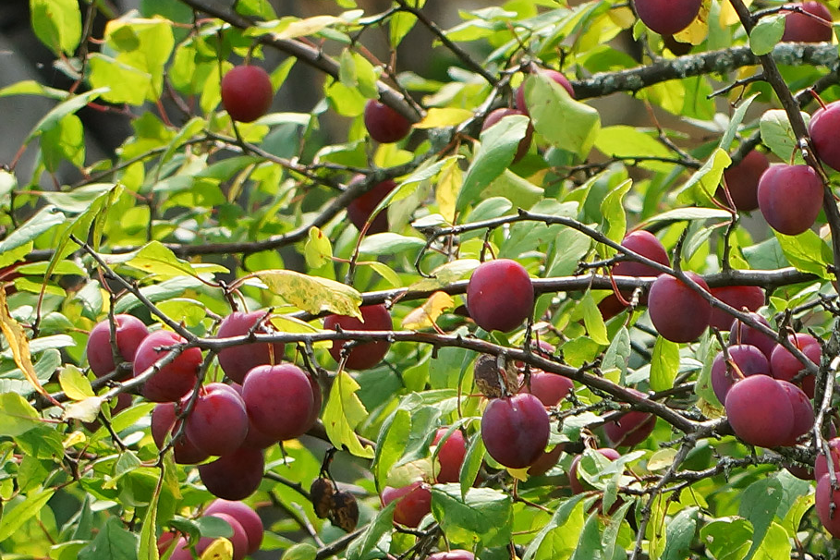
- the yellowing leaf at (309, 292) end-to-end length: 45 millimeters
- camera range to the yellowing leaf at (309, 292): 716 millimeters
